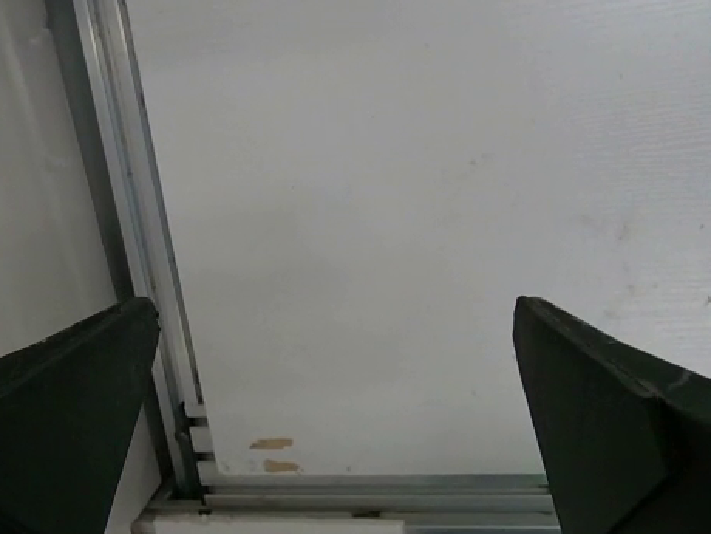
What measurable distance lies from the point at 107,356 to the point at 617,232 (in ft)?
1.001

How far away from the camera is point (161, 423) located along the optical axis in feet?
1.567

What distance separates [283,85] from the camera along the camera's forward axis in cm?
35.8

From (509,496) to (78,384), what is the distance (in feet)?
1.195

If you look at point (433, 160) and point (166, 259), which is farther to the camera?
point (166, 259)

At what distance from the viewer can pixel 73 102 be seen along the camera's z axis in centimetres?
42.5

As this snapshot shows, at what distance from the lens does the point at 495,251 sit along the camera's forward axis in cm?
36.5

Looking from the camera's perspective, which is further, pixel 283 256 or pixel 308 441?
pixel 308 441

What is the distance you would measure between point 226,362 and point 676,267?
0.291 metres

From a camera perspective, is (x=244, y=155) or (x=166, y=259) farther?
(x=166, y=259)

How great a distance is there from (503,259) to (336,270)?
104 millimetres

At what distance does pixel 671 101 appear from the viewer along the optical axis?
32.4cm

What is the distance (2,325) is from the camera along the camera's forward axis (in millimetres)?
360

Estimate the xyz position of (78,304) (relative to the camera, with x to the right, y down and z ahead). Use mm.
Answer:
(-198, 26, 431)

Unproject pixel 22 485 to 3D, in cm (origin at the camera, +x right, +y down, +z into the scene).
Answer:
(-5.1, 3.4, 9.4)

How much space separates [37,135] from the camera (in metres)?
0.398

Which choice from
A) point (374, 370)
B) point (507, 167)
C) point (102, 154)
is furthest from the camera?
point (102, 154)

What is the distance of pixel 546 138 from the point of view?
0.341 m

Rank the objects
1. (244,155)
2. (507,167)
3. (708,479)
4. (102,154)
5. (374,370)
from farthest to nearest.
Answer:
(102,154) → (374,370) → (244,155) → (507,167) → (708,479)

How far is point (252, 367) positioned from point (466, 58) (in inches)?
9.53

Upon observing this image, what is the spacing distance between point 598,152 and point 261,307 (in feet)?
0.749

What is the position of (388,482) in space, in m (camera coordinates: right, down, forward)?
(0.023, 0.149, 0.424)

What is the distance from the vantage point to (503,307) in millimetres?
374
